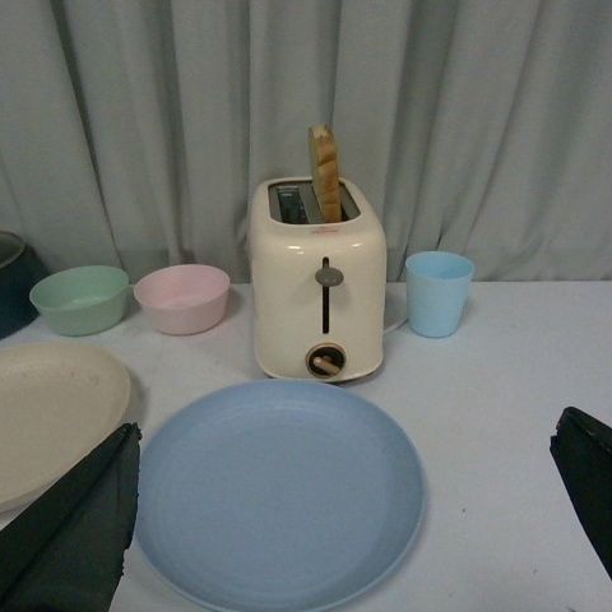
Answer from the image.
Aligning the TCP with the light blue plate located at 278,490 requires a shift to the left.
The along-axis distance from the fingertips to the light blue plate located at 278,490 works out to 204 mm.
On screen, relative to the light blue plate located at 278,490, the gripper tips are higher.
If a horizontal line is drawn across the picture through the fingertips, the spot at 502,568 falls below it.
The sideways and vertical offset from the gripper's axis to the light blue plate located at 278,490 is 14 mm to the left and 257 mm down.
